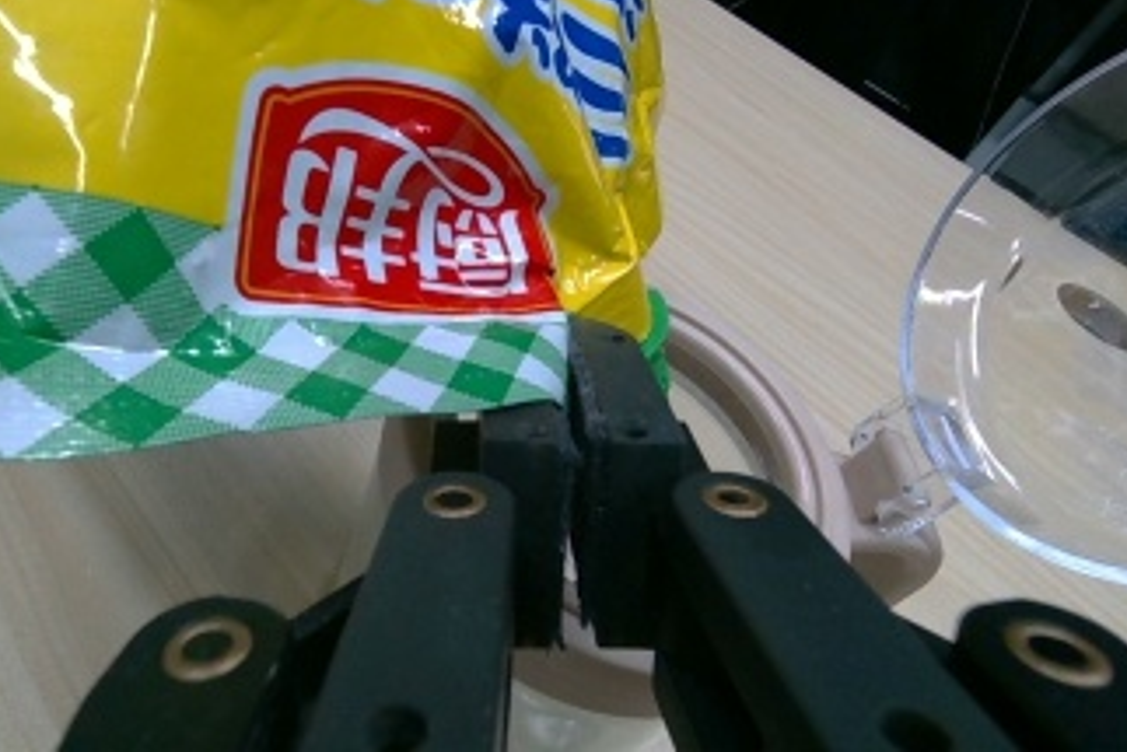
I'd like to know the width of the red label at (390, 225). No need to be exact. Tell me briefly. Answer: Around 3 centimeters, I'd say.
